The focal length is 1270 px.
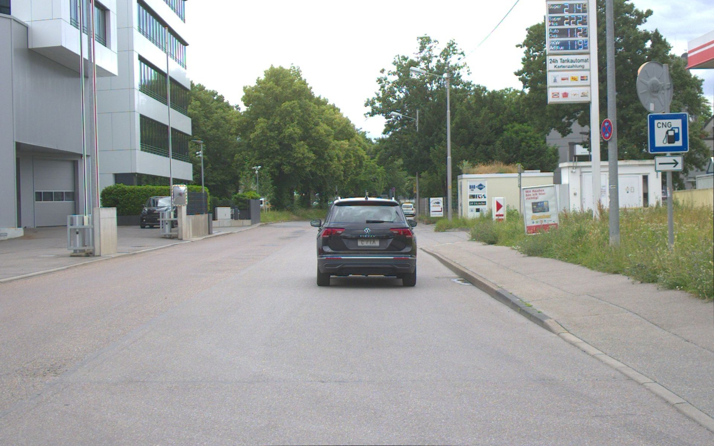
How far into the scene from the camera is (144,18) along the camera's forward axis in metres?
74.7

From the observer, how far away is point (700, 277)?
16.1 meters

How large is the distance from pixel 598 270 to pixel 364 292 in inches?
191

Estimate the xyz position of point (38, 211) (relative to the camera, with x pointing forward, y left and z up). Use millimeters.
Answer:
(64308, 15956, 362)

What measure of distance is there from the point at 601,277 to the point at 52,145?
42.0m

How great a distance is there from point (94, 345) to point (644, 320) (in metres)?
6.16

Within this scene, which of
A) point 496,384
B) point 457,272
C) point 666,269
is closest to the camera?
point 496,384

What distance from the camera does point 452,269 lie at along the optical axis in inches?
1130

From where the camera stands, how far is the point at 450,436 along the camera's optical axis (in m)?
8.20

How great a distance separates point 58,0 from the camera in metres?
56.0

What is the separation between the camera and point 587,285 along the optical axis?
774 inches

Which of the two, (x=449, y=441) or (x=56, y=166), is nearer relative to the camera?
(x=449, y=441)

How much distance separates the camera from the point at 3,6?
57.4 meters

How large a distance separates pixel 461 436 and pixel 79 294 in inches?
548

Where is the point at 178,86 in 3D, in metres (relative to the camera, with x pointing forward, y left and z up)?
(56.06, 7.75, 5.79)

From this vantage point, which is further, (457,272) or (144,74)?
(144,74)

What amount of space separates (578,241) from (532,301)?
918cm

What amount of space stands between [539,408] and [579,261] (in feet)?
55.6

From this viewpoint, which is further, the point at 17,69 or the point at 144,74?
the point at 144,74

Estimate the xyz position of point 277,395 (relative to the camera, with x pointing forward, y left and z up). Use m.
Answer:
(9.95, 0.60, -1.37)

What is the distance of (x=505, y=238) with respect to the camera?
1520 inches

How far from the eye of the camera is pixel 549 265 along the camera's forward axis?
25878mm

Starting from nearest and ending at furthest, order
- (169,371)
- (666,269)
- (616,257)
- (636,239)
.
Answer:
(169,371) → (666,269) → (636,239) → (616,257)
